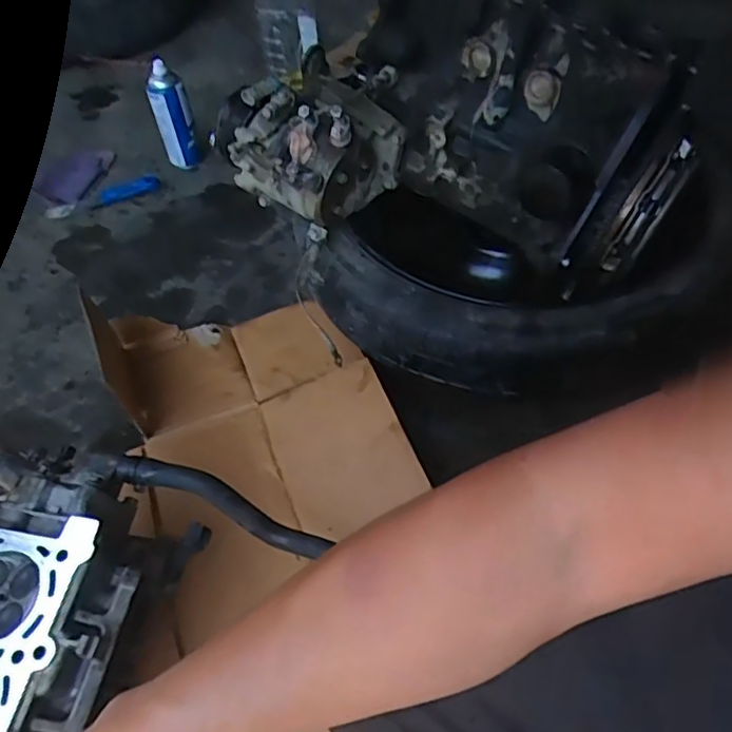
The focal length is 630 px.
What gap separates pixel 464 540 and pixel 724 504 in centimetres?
9.8

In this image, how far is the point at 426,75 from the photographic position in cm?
81.3

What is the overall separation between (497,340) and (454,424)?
0.150 metres

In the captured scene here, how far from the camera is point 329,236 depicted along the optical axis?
827 millimetres

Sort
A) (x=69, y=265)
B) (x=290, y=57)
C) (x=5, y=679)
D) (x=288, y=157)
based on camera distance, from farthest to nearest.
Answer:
(x=290, y=57), (x=69, y=265), (x=288, y=157), (x=5, y=679)

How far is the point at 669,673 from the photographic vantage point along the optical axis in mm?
356

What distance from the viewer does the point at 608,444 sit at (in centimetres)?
25.6

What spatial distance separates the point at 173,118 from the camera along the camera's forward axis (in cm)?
113.6

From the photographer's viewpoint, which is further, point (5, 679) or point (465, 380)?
point (465, 380)

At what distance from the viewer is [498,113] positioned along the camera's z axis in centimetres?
79.0

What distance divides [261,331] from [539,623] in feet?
2.309

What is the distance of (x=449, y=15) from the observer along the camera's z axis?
76.7cm

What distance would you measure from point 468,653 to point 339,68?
52.73 inches

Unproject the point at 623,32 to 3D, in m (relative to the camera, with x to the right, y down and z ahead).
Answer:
(0.286, -0.370, 0.701)

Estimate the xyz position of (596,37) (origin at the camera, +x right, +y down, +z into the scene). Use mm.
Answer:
(252, -359, 691)

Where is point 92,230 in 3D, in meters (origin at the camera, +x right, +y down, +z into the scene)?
(-0.483, -0.239, 1.116)

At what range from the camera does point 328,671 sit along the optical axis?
0.273m

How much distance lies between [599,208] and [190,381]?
0.592 metres

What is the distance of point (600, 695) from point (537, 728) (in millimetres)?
45

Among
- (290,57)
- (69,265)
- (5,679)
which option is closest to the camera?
(5,679)

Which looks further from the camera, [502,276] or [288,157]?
[502,276]

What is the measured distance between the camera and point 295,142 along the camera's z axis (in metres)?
0.740

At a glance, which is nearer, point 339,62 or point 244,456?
point 244,456
